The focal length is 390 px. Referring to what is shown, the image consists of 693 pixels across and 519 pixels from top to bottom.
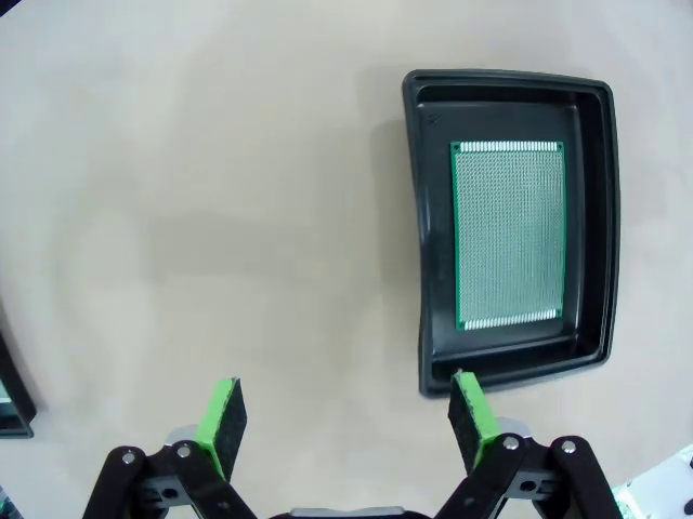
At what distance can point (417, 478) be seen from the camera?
0.28 meters

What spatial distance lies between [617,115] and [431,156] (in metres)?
0.15

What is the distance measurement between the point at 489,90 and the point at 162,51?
0.679 feet

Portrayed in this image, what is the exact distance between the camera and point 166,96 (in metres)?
0.22

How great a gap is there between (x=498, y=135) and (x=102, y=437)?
39.3 centimetres

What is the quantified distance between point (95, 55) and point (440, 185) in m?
0.26

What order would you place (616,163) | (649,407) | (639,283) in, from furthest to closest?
1. (649,407)
2. (639,283)
3. (616,163)

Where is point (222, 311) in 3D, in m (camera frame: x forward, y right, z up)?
(0.247, -0.082, -0.031)

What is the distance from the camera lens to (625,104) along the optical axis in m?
0.21

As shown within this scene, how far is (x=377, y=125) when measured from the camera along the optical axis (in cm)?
22.2

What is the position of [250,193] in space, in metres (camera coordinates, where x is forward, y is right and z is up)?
(0.230, -0.059, 0.044)

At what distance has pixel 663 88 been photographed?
0.690 ft

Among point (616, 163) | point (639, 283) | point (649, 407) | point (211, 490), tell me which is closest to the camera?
point (211, 490)

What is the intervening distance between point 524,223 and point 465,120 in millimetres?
76

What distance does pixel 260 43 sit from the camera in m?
0.21

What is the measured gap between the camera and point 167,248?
0.24 metres

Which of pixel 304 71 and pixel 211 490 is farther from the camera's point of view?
pixel 304 71

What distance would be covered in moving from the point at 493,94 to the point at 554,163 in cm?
6.4

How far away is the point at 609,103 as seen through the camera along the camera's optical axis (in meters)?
0.19

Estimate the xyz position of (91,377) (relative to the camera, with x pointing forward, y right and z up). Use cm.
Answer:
(26.0, -20.7, -9.2)

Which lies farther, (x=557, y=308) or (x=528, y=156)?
(x=557, y=308)

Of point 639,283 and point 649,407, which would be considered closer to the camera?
point 639,283

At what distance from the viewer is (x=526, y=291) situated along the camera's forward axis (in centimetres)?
24.4
